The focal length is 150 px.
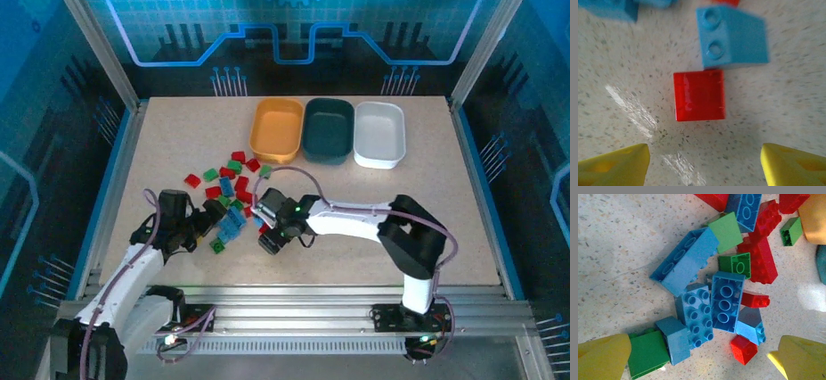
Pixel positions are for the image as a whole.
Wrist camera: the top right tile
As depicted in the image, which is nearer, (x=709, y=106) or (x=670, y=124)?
(x=709, y=106)

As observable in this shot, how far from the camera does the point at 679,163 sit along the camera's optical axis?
12.4 centimetres

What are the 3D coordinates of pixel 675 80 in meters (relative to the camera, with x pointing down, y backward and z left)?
(-0.009, -0.099, 0.018)

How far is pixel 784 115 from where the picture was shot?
12.0 centimetres

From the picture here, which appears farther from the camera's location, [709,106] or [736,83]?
[736,83]

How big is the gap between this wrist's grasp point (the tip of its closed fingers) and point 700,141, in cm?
3.0

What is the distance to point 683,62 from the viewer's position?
0.391 feet

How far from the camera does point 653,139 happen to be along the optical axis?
0.406 ft

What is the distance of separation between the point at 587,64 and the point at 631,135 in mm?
67

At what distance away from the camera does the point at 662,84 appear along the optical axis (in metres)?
0.121

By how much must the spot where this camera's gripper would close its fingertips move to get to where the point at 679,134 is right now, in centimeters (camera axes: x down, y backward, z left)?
(-0.2, -3.0, 2.0)

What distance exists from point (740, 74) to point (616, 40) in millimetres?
102

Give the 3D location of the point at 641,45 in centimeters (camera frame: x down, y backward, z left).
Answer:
(-3.9, -11.9, 4.8)

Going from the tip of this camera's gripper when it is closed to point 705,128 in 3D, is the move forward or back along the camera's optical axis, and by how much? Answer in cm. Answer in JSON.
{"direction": "forward", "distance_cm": 2.9}

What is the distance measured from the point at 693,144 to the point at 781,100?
0.079m

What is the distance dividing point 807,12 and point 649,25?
12.2cm

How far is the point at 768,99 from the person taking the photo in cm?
11.9

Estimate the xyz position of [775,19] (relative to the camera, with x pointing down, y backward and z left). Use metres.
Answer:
(-0.058, -0.115, -0.056)

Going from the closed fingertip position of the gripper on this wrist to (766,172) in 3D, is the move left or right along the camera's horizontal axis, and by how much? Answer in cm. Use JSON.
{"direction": "right", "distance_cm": 3.5}

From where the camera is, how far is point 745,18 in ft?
0.299

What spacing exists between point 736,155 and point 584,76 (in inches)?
5.48

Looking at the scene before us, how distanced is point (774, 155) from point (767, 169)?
14 mm

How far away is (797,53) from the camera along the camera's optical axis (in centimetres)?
11.6

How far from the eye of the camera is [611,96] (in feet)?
0.401
